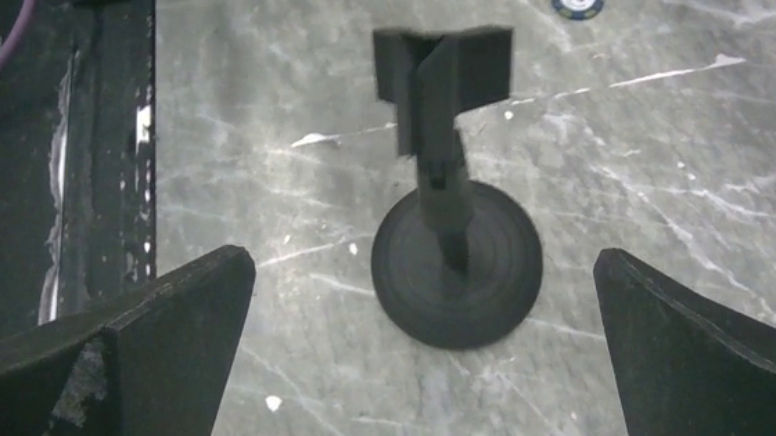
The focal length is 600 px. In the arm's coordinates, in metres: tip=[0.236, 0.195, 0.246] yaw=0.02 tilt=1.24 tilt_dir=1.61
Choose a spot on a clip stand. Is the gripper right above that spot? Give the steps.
Clip stand: pixel (457, 260)
Spot straight below the gripper: (458, 359)
Offset right in the image ≈ 0.001 m
Offset up in the image ≈ 0.055 m
Image right, in the arm's axes = (cos(yaw), sin(yaw)) = (cos(0.02), sin(0.02)) = (1.000, 0.020)
Image up, in the arm's axes = (-sin(yaw), cos(yaw)) = (-0.020, 1.000)
Move = offset right × image right + offset up × image up = 0.001 × (1.000, 0.020) + 0.055 × (-0.020, 1.000) = (0.000, 0.055) m
Target = tip + move = (0.236, 0.195) + (0.000, 0.055) = (0.236, 0.250) m
Length of the move = √(0.000² + 0.055²) = 0.055 m
Lined up (within 0.02 m)? 0.055 ≥ 0.02, so no
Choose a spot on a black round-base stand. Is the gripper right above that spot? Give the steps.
Black round-base stand: pixel (453, 307)
Spot straight below the gripper: (458, 359)
Offset right in the image ≈ -0.002 m
Offset up in the image ≈ 0.029 m
Image right, in the arm's axes = (cos(yaw), sin(yaw)) = (cos(0.02), sin(0.02)) = (1.000, 0.020)
Image up, in the arm's axes = (-sin(yaw), cos(yaw)) = (-0.020, 1.000)
Move = offset right × image right + offset up × image up = -0.002 × (1.000, 0.020) + 0.029 × (-0.020, 1.000) = (-0.003, 0.029) m
Target = tip + move = (0.236, 0.195) + (-0.003, 0.029) = (0.233, 0.224) m
Length of the move = √((-0.003)² + 0.029²) = 0.029 m
Lined up (within 0.02 m)? 0.029 ≥ 0.02, so no
